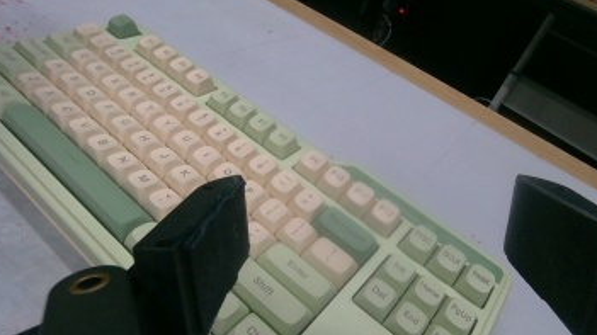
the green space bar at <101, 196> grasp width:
17 mm
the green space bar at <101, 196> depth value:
188 mm
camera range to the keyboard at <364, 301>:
186 mm
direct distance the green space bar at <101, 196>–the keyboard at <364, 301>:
145 mm
